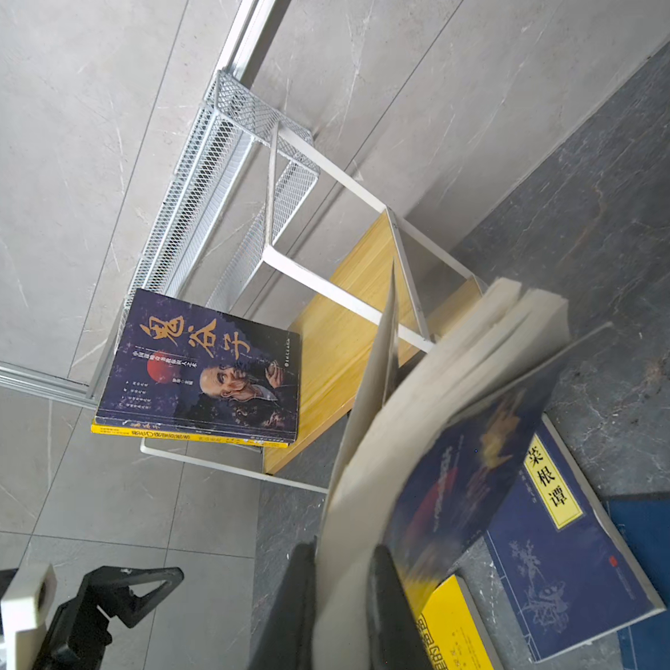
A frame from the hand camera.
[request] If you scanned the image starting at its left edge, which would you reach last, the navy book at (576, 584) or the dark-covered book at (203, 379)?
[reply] The navy book.
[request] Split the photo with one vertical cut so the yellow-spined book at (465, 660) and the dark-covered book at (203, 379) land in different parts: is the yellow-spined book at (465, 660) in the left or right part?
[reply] Right.
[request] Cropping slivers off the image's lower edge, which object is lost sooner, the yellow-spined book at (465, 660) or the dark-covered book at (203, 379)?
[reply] The yellow-spined book.
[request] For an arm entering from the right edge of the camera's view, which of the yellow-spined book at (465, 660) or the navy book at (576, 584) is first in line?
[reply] The navy book.
